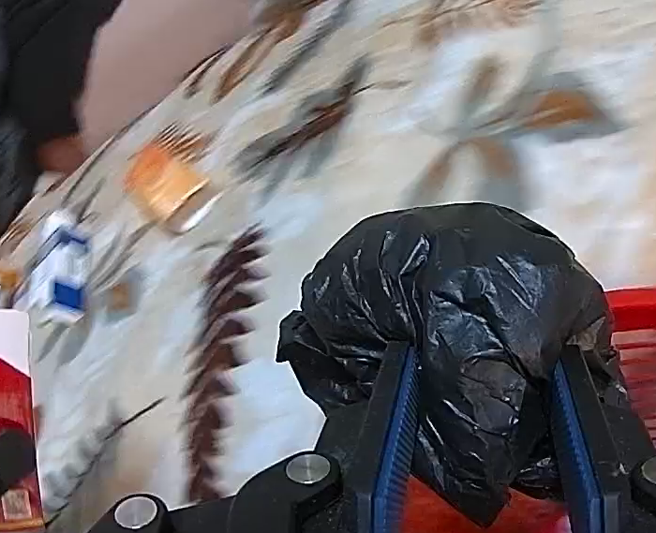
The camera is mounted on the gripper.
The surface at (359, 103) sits 17.3 inches from the camera.
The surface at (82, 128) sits 32.7 inches from the camera.
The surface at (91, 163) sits 30.5 inches from the camera.
